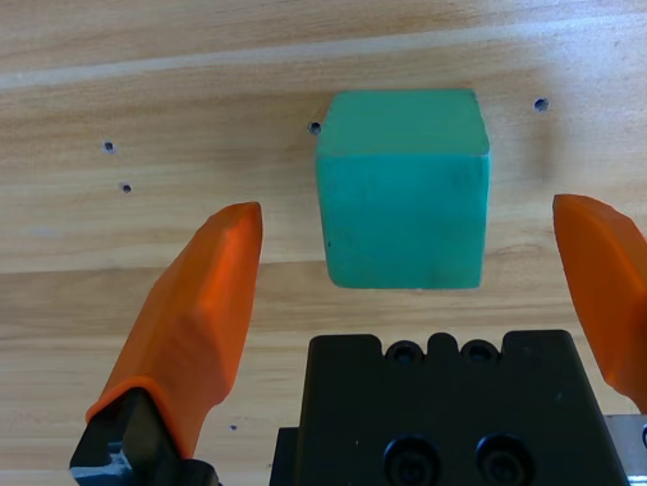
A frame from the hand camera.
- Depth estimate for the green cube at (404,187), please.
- About 11.5 centimeters from the camera.
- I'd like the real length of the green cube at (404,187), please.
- 5.5 centimeters, roughly.
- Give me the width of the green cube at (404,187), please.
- Close to 3.9 centimeters.
